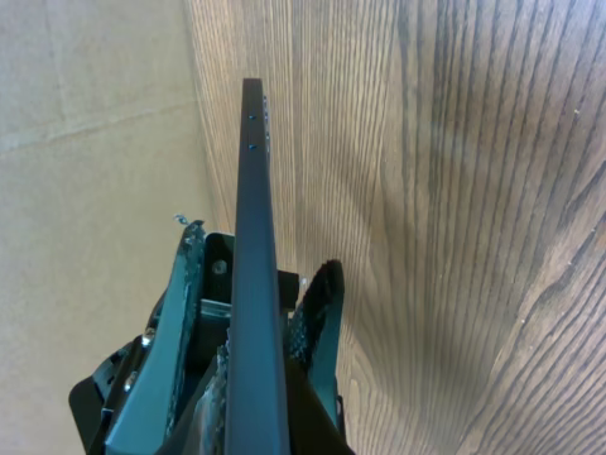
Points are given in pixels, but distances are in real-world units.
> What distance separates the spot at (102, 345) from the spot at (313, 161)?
0.381 m
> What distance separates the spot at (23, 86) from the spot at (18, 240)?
0.153 m
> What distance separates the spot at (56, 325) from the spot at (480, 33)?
0.503 m
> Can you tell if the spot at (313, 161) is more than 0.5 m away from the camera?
No
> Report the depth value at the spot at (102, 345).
0.519 m
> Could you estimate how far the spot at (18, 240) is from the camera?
0.390 m
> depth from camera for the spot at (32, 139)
0.362 m
